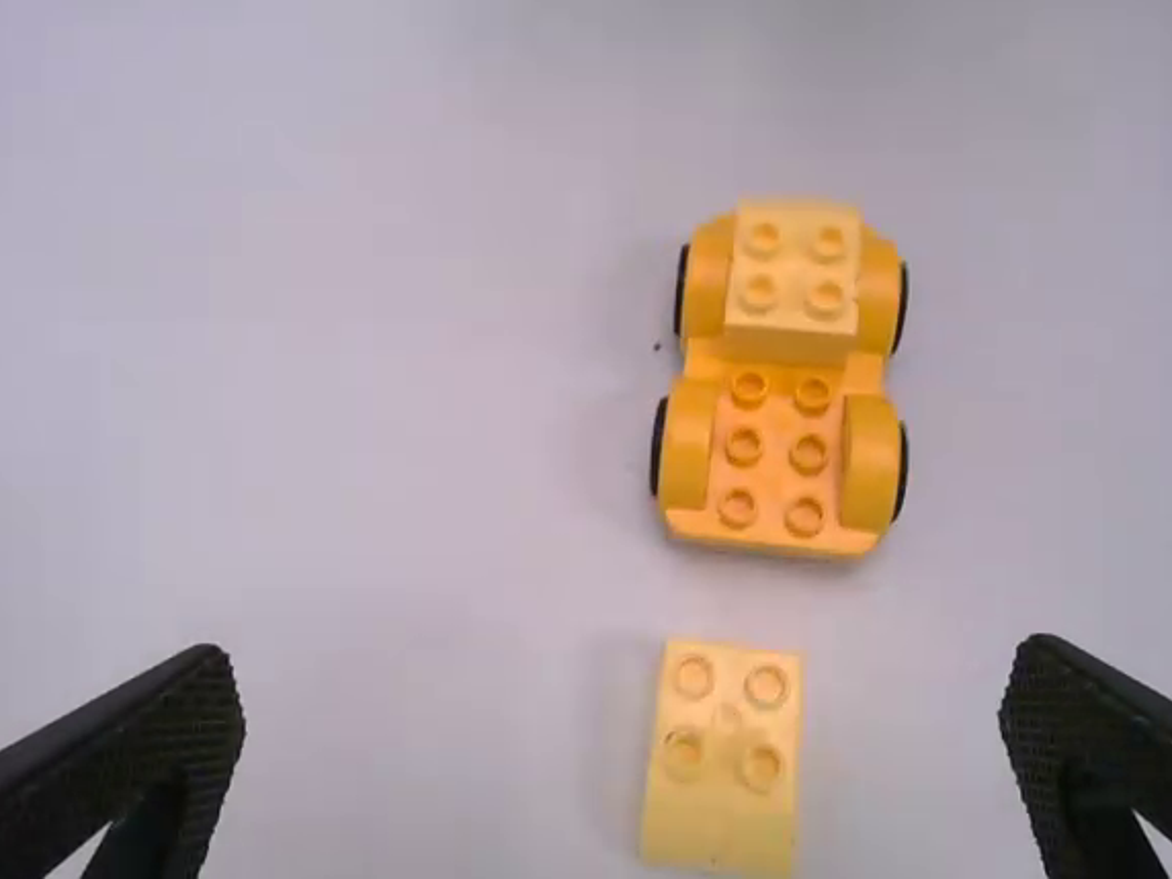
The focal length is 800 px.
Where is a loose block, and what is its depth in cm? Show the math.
Location: (724, 779)
Edge pixels: (650, 750), (797, 768)
Size in the image = sqrt((797 - 650)^2 + (768 - 750)^2) = 148 px
Physical size: about 3.1 cm
Distance = focal length * physical size / size in the image = 800 * 3.1 / 148 = 16.8 cm
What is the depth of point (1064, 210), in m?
0.246
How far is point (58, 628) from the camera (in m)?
0.215
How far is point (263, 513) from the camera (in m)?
0.225
